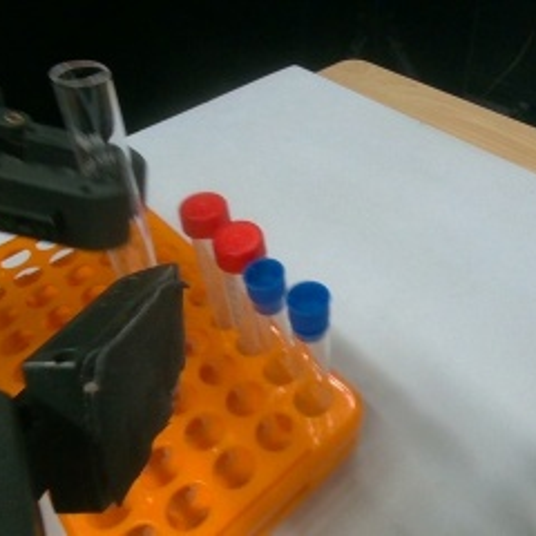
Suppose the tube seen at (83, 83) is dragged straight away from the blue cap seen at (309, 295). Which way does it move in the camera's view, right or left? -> left
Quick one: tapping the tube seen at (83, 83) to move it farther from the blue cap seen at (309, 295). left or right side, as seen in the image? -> right
